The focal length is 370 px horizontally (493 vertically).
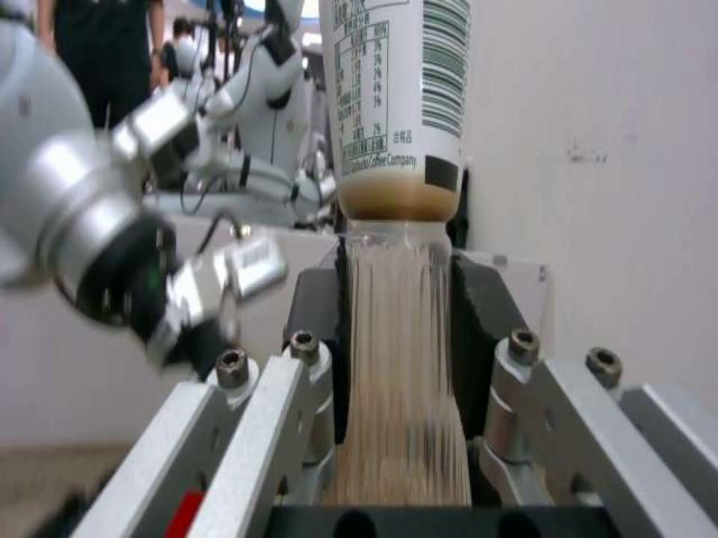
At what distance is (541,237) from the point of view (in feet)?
3.693

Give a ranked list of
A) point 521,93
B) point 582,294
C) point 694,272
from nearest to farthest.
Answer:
point 694,272 → point 582,294 → point 521,93

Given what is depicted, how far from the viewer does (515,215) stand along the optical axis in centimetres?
123.5

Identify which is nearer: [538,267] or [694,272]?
[694,272]

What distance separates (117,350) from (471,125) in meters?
1.322

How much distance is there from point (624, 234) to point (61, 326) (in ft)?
4.251

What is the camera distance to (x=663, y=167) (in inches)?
31.85

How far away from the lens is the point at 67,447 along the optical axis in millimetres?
820

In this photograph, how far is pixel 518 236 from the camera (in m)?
1.219

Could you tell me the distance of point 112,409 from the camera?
83.0cm

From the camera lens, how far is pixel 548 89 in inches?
44.20

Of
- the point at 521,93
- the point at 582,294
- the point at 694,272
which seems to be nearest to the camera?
the point at 694,272

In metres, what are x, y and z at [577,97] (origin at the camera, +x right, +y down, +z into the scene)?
(0.614, -0.370, 1.026)

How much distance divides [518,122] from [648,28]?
41.4 centimetres

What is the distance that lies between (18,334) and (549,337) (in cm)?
131.4

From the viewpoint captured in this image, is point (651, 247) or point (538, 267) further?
point (538, 267)

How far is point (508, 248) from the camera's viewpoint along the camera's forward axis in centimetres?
124.8

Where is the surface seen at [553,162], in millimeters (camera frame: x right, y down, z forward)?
(583, -246, 1092)

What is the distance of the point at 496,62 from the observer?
1.363 meters

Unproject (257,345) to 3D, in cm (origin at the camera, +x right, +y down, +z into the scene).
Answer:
(-24.6, 13.5, 87.0)

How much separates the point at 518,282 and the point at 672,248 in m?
0.348

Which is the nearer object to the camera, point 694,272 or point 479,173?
point 694,272

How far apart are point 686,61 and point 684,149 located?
0.467ft
